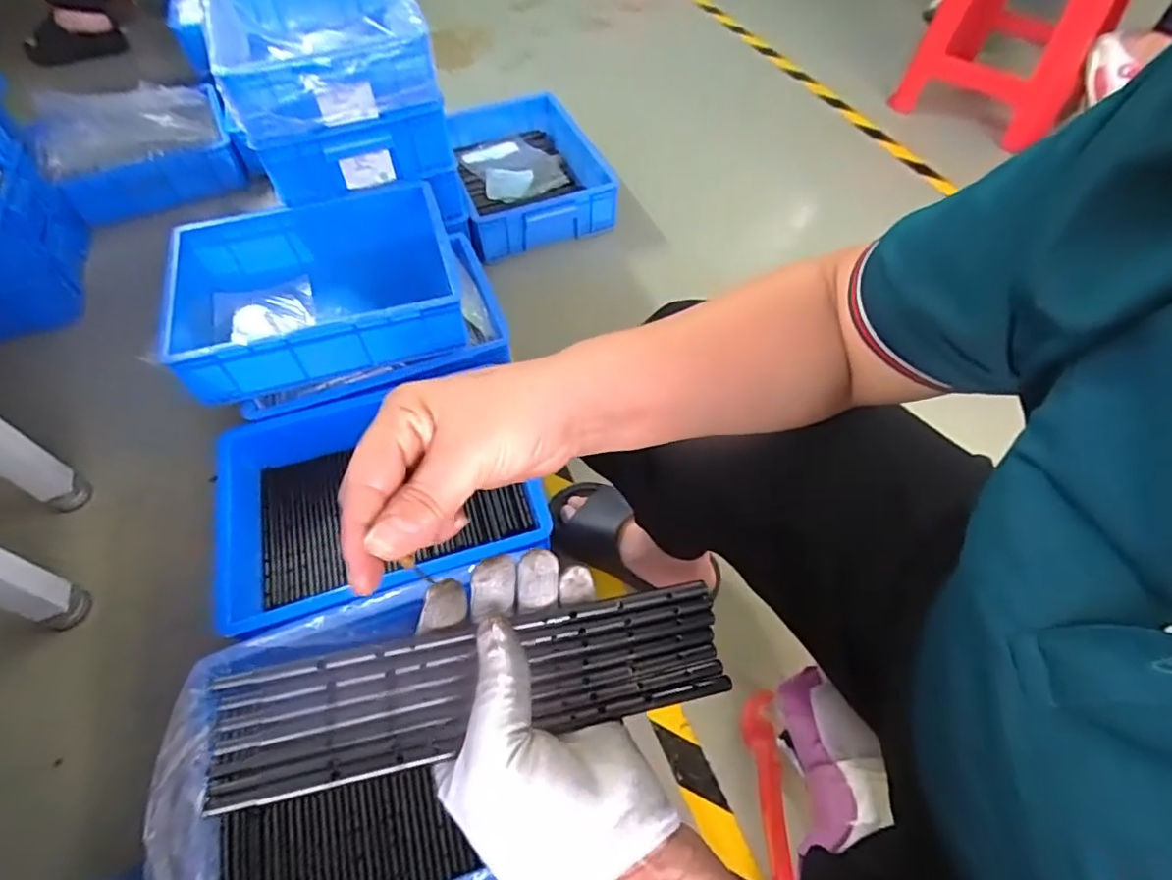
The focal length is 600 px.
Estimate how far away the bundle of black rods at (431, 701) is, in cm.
26.6
